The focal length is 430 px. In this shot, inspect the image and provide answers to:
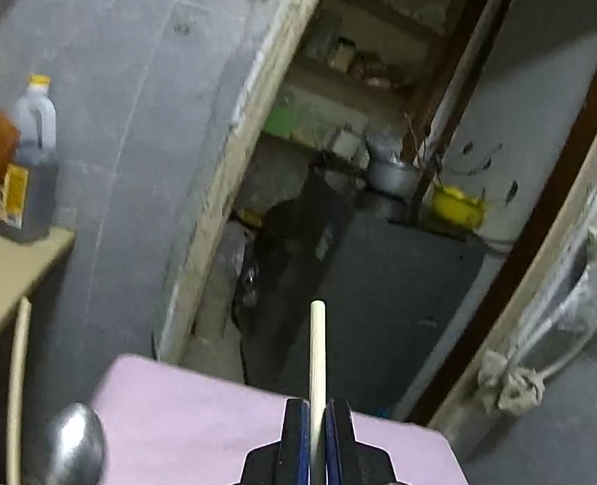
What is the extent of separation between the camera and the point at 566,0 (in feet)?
3.917

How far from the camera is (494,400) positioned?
0.829 m

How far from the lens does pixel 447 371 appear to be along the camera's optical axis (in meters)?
1.051

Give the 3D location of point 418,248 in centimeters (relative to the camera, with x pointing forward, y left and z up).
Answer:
(120.7, -34.8, -1.4)

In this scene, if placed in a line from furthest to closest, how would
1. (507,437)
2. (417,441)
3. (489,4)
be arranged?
(489,4), (507,437), (417,441)

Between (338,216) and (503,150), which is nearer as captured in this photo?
(338,216)

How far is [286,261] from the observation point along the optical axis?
1560mm

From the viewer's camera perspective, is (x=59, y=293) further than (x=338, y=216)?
No

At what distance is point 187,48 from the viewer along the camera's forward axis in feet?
1.977

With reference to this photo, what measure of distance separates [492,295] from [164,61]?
0.890m

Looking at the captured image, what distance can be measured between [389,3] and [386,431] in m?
1.911

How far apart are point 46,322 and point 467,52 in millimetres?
1962

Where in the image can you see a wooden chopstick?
(317,374)

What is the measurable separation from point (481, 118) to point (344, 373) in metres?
1.153

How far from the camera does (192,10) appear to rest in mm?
580

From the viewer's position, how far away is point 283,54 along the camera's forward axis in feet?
2.124

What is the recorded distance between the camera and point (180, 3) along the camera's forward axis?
0.572 metres

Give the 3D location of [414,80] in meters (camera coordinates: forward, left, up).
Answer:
(1.943, -0.556, 0.811)
